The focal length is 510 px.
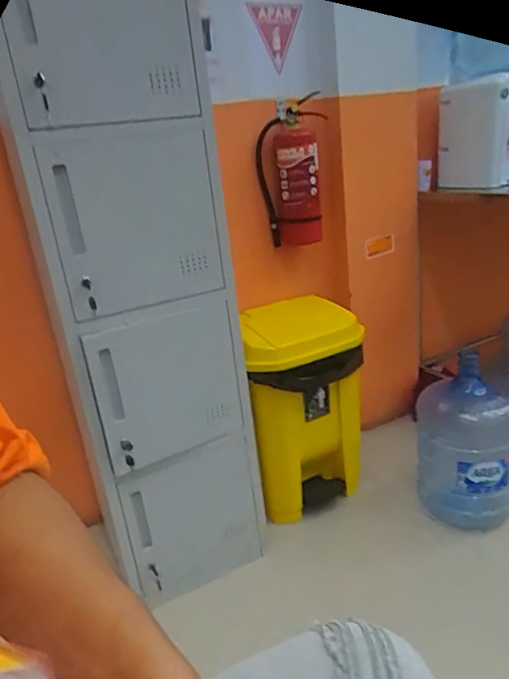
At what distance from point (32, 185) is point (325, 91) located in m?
0.895

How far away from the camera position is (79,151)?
1.189m

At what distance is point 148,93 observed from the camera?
108.0 cm

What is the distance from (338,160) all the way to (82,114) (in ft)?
2.386

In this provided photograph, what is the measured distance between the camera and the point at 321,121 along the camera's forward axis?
1444 millimetres

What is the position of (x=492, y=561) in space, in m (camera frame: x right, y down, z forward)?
(0.675, 0.629, 1.453)

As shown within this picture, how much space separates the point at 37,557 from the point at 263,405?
115.4 cm

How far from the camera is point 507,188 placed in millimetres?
1520

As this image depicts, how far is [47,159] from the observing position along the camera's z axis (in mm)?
886

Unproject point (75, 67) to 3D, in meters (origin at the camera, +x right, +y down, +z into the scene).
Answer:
(-0.416, -0.633, 1.192)

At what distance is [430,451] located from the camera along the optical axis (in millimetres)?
1382

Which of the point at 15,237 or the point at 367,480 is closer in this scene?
the point at 15,237

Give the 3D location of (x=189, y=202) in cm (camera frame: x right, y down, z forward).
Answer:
(-14.1, -29.6, 110.3)

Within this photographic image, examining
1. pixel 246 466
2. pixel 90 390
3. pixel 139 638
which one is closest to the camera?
pixel 139 638

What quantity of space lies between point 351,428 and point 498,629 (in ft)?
2.230

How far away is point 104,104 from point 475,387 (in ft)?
3.646

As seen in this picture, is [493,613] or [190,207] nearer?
[190,207]

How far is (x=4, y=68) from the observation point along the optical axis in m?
0.835

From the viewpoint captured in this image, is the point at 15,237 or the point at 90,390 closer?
the point at 90,390

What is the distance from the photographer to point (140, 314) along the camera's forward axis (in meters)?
1.076

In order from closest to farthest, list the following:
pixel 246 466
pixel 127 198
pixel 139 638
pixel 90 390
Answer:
pixel 139 638, pixel 90 390, pixel 127 198, pixel 246 466

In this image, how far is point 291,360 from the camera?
51.42 inches

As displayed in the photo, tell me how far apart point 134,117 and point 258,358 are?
24.79 inches
